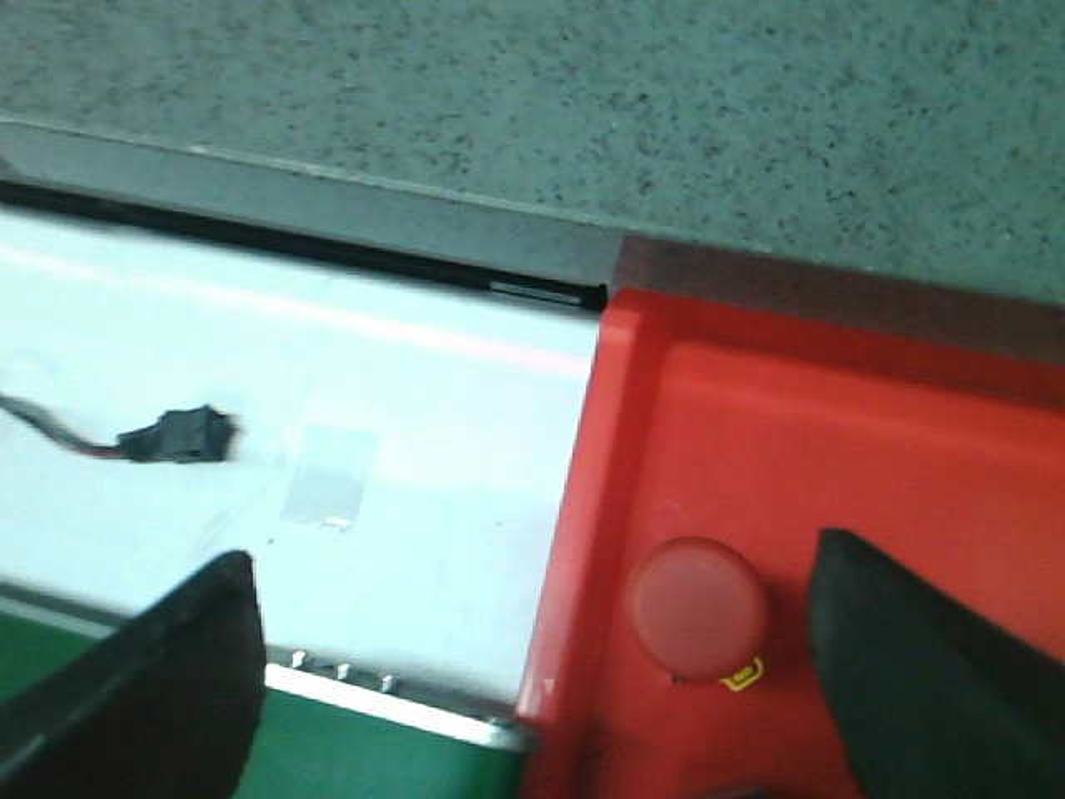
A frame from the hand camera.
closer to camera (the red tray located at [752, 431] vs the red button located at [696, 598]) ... The red button
